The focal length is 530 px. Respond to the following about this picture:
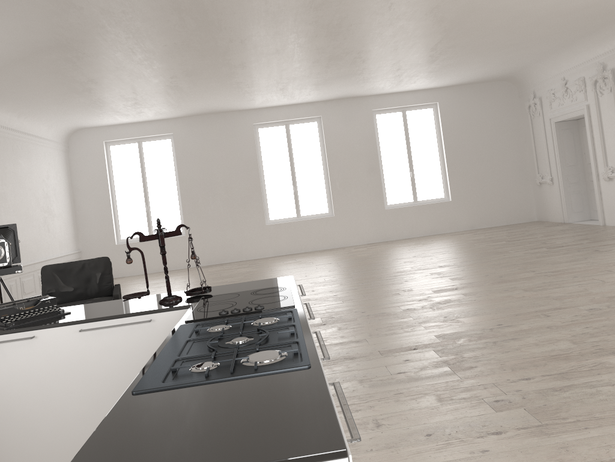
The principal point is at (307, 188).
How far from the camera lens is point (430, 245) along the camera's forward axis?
462 inches

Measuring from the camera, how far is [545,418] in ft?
9.65

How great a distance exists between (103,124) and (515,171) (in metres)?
10.7

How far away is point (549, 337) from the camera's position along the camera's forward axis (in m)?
4.34

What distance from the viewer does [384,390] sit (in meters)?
3.64

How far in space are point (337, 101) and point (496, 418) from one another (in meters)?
11.4

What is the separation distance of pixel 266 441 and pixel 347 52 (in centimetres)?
872

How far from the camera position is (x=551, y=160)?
13.1 m

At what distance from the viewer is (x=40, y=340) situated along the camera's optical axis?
9.21 ft

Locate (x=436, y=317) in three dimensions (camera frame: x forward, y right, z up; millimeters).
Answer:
(5431, 1318, -1316)

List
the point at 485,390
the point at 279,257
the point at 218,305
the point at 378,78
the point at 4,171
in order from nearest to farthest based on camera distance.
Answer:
the point at 218,305
the point at 485,390
the point at 4,171
the point at 378,78
the point at 279,257

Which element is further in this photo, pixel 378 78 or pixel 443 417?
pixel 378 78

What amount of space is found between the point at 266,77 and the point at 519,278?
603cm

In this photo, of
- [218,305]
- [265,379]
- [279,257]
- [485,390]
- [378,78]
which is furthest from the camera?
[279,257]

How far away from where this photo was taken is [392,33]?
28.0 ft

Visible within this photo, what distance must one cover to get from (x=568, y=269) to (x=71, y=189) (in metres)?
11.3

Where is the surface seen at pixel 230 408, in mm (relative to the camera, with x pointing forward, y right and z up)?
(1309, -190, -542)

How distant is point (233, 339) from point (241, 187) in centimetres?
1175

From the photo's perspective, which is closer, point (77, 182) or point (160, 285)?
point (160, 285)

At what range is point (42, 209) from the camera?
37.6 ft

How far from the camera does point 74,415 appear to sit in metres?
2.81

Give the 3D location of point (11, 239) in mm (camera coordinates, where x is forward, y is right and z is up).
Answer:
(6509, -3626, -620)

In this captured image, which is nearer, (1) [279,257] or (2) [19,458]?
(2) [19,458]
